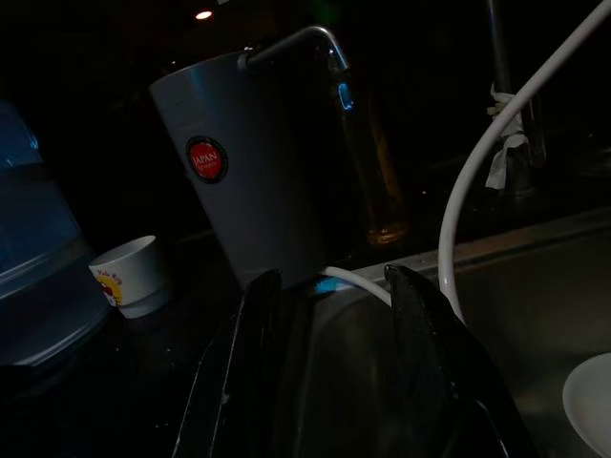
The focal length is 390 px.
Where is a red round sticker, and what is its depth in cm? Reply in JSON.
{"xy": [208, 161], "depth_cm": 37.8}
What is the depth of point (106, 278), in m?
0.475
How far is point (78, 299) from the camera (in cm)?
49.8
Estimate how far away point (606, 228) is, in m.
0.379
